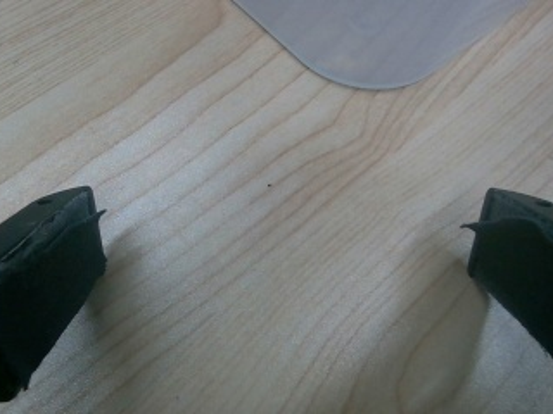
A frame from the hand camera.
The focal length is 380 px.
[INFO] far object the surface at (113, 302) vs the box at (375, 38): The box at (375, 38)
[INFO] the surface at (133, 245) depth: 95 mm
[INFO] measured depth of the surface at (18, 259): 56 mm
[INFO] measured distance the box at (375, 38) to the surface at (455, 325): 92 mm
